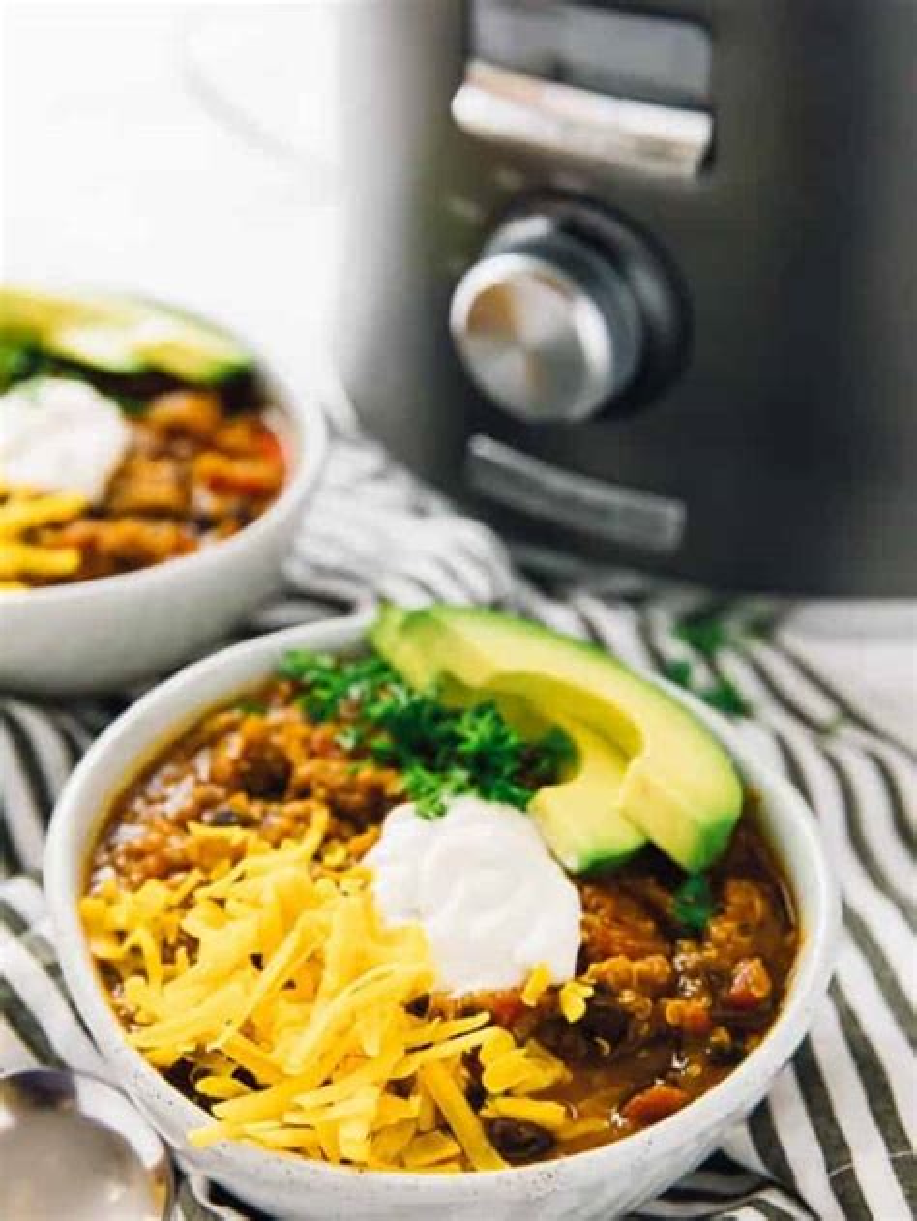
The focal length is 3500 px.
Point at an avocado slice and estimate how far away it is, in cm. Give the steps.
Position in the image: (594, 699)
Endpoints: (385, 610), (738, 815)
Apparent size = √((738 - 385)² + (815 - 610)²) = 408 px
Physical size ≈ 7.8 cm
Depth = focal length × physical size / apparent size = 3500 × 7.8 / 408 = 66.9 cm
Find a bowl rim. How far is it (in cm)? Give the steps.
Position in the image: (434, 1187)
Endpoints: (45, 856), (811, 1012)
Apparent size = √((811 - 45)² + (1012 - 856)²) = 782 px
Physical size ≈ 14.2 cm
Depth = focal length × physical size / apparent size = 3500 × 14.2 / 782 = 63.6 cm
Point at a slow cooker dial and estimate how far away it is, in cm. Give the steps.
Position in the image: (546, 324)
Endpoints: (496, 235), (598, 411)
Apparent size = √((598 - 496)² + (411 - 235)²) = 203 px
Physical size ≈ 4.3 cm
Depth = focal length × physical size / apparent size = 3500 × 4.3 / 203 = 74.1 cm
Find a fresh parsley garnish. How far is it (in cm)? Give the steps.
Position in the image: (424, 732)
Endpoints: (281, 670), (548, 782)
Apparent size = √((548 - 281)² + (782 - 670)²) = 290 px
Physical size ≈ 5.6 cm
Depth = focal length × physical size / apparent size = 3500 × 5.6 / 290 = 67.6 cm
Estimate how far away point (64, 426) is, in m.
0.767
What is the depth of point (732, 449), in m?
0.749
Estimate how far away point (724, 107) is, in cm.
70.0
